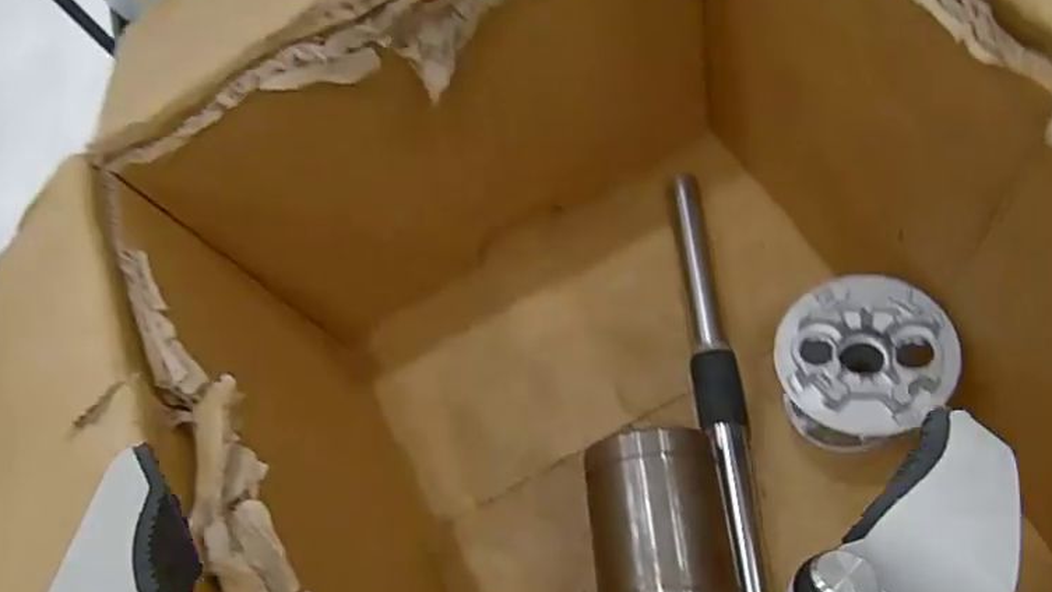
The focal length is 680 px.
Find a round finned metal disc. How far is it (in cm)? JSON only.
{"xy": [868, 356], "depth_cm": 23.6}
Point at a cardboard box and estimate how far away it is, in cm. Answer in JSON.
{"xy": [992, 3], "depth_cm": 14.6}
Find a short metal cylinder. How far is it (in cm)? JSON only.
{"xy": [662, 560], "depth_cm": 24.1}
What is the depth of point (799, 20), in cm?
21.1
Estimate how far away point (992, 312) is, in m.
0.20
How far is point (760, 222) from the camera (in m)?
0.31
